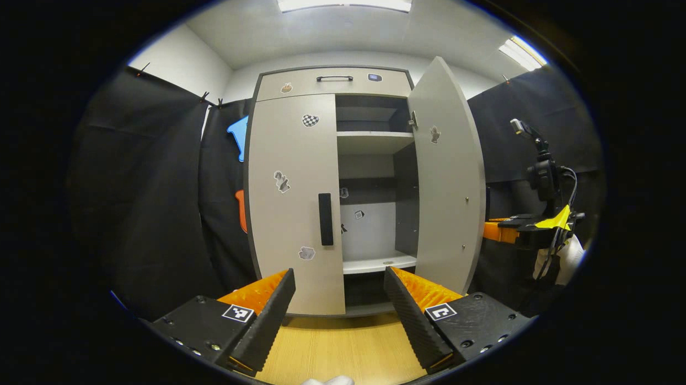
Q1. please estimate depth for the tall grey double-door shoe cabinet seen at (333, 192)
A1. 442 millimetres

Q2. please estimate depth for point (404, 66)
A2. 1087 millimetres

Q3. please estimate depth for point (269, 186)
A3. 429 millimetres

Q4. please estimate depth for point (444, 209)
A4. 340 millimetres

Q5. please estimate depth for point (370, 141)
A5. 509 millimetres

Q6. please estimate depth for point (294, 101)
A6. 435 millimetres

